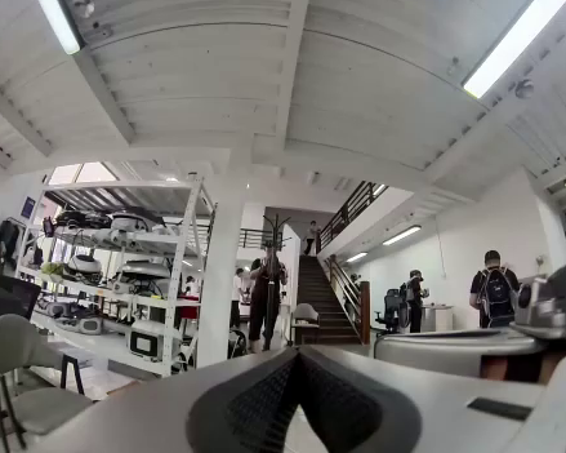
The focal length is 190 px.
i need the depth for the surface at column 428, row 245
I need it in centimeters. approx. 323.9 cm
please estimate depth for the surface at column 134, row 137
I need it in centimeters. approx. 188.7 cm
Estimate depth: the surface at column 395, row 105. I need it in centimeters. approx. 149.1 cm
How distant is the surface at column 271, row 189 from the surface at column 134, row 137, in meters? approx. 5.740 m
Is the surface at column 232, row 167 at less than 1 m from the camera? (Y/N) N
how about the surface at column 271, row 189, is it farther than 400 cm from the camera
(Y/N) Y
